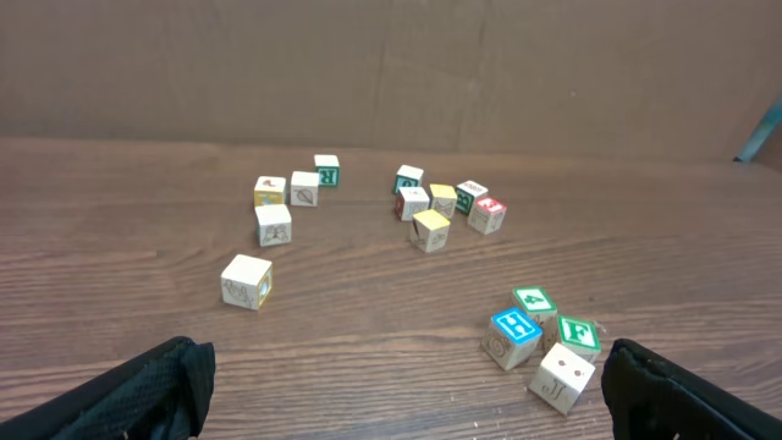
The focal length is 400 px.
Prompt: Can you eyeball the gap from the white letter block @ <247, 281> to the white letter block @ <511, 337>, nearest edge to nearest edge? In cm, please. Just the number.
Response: 17.7

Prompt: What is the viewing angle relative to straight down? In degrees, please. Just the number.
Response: 58

